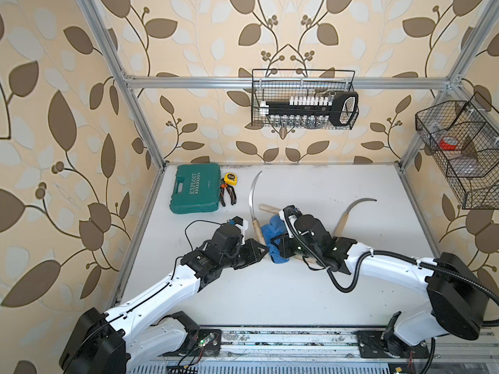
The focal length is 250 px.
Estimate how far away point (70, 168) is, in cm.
71.2
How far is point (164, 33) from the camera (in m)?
0.830
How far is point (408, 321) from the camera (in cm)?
59.4
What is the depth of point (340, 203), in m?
1.090
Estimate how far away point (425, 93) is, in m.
0.985
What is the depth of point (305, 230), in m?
0.635
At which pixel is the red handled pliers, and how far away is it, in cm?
(223, 185), 113.5 cm
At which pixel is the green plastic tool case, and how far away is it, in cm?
(196, 187), 107.5 cm
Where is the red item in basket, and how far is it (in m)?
(443, 145), 0.828 m
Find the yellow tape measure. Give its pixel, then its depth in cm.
(230, 178), 114.6 cm
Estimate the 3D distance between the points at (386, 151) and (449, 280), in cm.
81.3
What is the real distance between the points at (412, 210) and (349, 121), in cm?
49.3
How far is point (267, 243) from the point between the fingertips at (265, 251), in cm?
2.5
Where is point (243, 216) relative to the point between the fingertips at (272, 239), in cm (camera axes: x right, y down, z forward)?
-9.0, -8.1, -5.1
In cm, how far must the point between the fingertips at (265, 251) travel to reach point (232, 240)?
20.3
